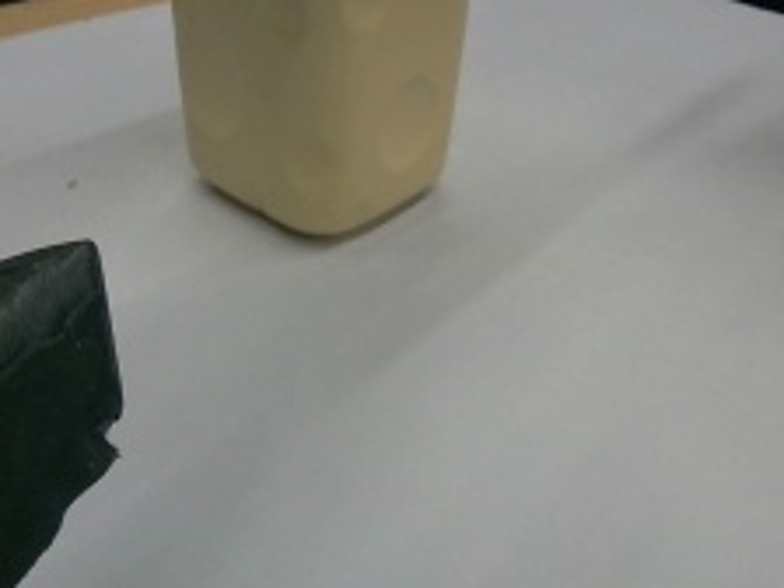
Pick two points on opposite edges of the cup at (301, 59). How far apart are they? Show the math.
Physical size ≈ 9.8 cm
Edge pixels: (176, 59), (460, 59)
Size in the image = 460 - 176 = 284 px
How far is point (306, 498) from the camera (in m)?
0.190
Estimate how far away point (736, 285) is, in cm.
28.6
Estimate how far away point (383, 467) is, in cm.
20.0
